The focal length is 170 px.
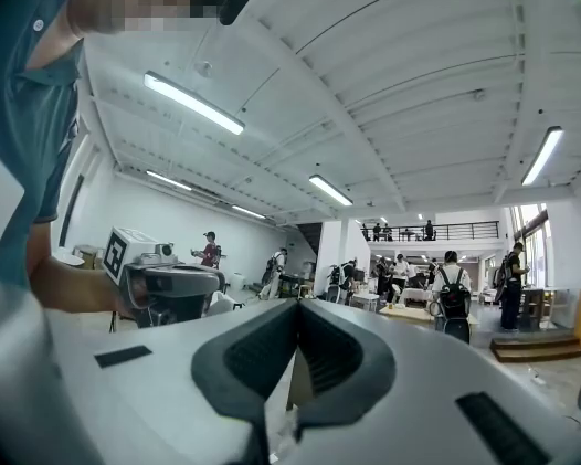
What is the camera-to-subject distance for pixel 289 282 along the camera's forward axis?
476.7 cm

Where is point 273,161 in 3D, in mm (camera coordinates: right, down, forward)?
(-304, -1206, 2702)

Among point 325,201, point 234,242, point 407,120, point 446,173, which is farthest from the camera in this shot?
point 234,242

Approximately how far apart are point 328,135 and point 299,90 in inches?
27.49

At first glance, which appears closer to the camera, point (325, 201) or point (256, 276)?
point (325, 201)

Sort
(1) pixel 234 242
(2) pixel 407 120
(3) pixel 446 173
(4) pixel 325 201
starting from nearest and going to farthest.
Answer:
(2) pixel 407 120, (3) pixel 446 173, (4) pixel 325 201, (1) pixel 234 242

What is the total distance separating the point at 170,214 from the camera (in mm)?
4331

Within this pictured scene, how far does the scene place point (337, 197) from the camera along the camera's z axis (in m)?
2.86

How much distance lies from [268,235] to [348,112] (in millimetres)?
4936

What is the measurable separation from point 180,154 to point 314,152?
2.66m

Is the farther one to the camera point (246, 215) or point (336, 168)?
point (246, 215)

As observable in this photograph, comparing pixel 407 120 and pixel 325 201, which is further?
pixel 325 201

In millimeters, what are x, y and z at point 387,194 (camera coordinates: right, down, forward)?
(2006, -766, 3083)

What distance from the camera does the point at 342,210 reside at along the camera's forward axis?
4334 millimetres

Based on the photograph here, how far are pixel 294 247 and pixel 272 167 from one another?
3.92 meters

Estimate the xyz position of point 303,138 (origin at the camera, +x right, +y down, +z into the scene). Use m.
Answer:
(0.157, -1.246, 2.010)

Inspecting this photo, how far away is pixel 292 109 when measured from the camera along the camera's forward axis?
5.149 feet

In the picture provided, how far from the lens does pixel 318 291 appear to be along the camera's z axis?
4.71 metres

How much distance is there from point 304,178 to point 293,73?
214.3cm

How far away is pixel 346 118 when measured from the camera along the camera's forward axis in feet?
4.75

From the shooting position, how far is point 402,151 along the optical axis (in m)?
1.78

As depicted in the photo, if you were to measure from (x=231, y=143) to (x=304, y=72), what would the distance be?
5.485 ft

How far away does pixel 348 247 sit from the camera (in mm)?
4325
